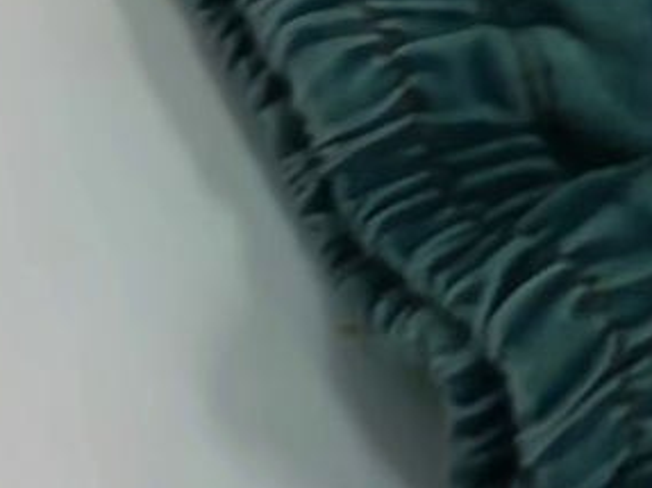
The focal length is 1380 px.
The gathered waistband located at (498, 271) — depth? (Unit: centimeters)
Somewhere near 19.0 centimetres.
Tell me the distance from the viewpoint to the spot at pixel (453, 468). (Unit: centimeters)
19.3 centimetres or so.
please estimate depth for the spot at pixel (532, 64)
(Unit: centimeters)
I'd say 20.9 centimetres.
